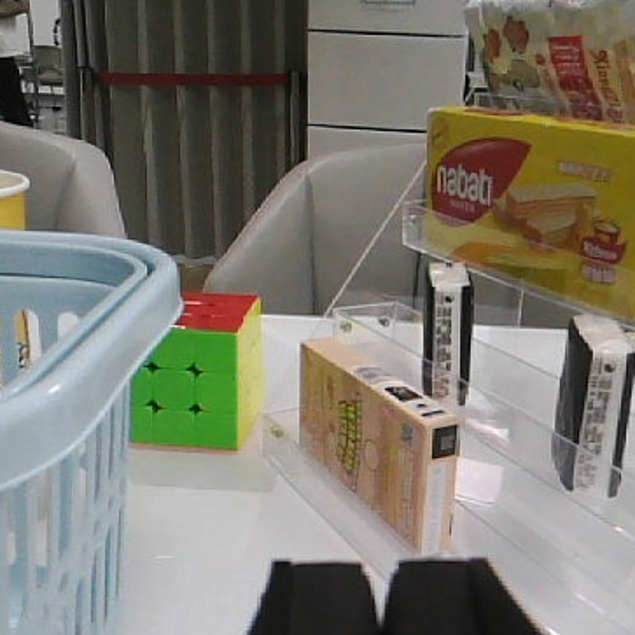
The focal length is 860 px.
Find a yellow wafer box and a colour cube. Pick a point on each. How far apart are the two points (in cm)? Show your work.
Yellow wafer box: at (562, 202), depth ≈ 46.9 cm
Colour cube: at (196, 368), depth ≈ 58.7 cm
Offset across the image ≈ 23.8 cm
Depth offset = 58.7 - 46.9 = 11.8 cm
Total distance = sqrt(offset across the image^2 + depth offset^2) = sqrt(23.8^2 + 11.8^2) = 26.6 cm
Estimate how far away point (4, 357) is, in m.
0.393
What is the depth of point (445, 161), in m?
0.554
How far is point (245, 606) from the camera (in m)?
0.448
